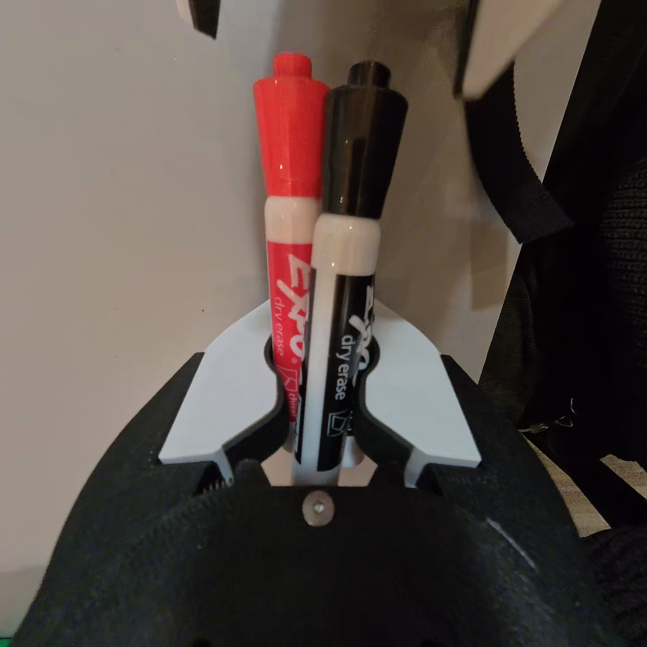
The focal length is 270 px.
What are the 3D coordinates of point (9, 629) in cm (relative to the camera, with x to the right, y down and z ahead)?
(-24.8, 24.2, 21.5)

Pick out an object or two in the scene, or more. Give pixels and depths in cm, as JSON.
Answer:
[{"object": "red marker", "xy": [292, 196], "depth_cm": 6.9}]

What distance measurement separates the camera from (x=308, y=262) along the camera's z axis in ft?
0.249

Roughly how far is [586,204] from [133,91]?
276 millimetres

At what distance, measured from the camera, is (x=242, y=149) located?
0.120m

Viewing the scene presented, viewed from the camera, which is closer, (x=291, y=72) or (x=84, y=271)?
(x=291, y=72)

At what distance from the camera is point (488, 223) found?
0.142 m

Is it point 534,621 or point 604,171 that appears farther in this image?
point 604,171

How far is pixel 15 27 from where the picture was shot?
0.100 meters

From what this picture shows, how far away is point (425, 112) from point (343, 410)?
0.134 meters

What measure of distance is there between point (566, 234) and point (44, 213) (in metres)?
0.323

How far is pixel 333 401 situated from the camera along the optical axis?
0.260 ft

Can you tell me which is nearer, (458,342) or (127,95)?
(127,95)

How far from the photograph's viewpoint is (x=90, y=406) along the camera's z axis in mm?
156

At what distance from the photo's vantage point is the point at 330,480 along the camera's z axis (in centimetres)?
9.2

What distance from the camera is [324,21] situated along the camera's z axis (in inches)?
4.25

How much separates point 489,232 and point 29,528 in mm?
342

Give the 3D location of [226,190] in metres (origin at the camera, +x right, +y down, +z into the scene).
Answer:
(-0.045, -0.061, 0.125)
